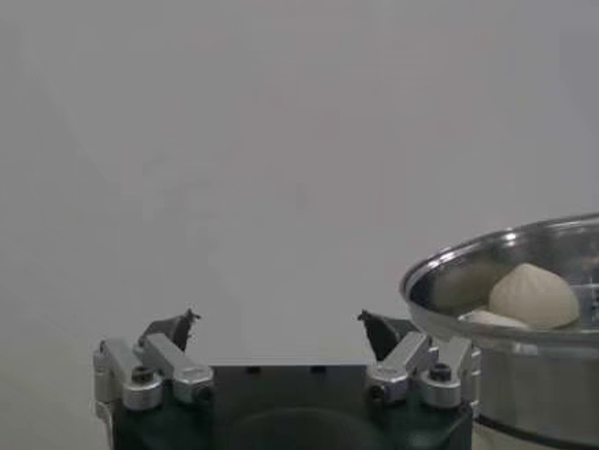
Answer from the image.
<question>Estimate depth: the spot at pixel x=17, y=325.
a. 9 inches
b. 39 inches
c. 15 inches
d. 24 inches</question>
<answer>d. 24 inches</answer>
<question>From where this photo was taken, how far away is the steamer @ x=581, y=375?
a. 17 inches
b. 11 inches
c. 7 inches
d. 26 inches</question>
<answer>b. 11 inches</answer>
<question>what is distance of the spot at pixel x=485, y=427 to the camera
a. 13 inches
b. 20 inches</question>
<answer>a. 13 inches</answer>
<question>Estimate depth: the baozi @ x=533, y=297.
a. 7 inches
b. 11 inches
c. 17 inches</question>
<answer>c. 17 inches</answer>
<question>Which of these two is further from the camera: the spot at pixel x=466, y=277, the spot at pixel x=385, y=87?
a. the spot at pixel x=466, y=277
b. the spot at pixel x=385, y=87</question>
<answer>b. the spot at pixel x=385, y=87</answer>
<question>depth from camera for the spot at pixel x=133, y=154
a. 24 inches
b. 48 inches</question>
<answer>a. 24 inches</answer>
<question>11 inches — is the spot at pixel x=273, y=129 closer than that to the camera?
a. No
b. Yes</question>
<answer>a. No</answer>
<question>What's the length of the vector from the steamer @ x=581, y=375 to the baozi @ x=533, y=297?
a. 4 inches
b. 2 inches
c. 11 inches
d. 6 inches</question>
<answer>d. 6 inches</answer>
